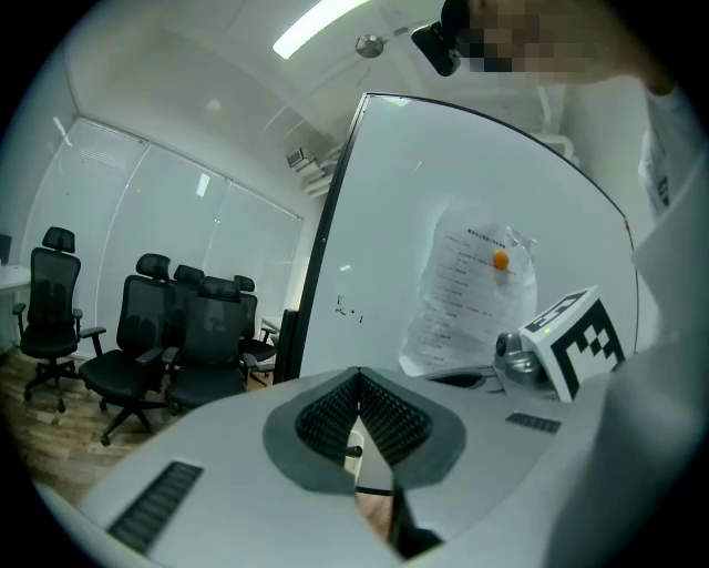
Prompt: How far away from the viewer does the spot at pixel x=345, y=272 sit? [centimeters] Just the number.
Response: 24.7

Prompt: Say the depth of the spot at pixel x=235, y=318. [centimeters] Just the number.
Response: 122.6

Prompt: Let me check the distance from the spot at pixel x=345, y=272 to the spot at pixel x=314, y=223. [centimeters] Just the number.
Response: 261.0

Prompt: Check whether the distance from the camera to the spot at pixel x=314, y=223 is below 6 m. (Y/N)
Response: Y

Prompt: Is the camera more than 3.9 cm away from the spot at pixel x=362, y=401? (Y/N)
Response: Y

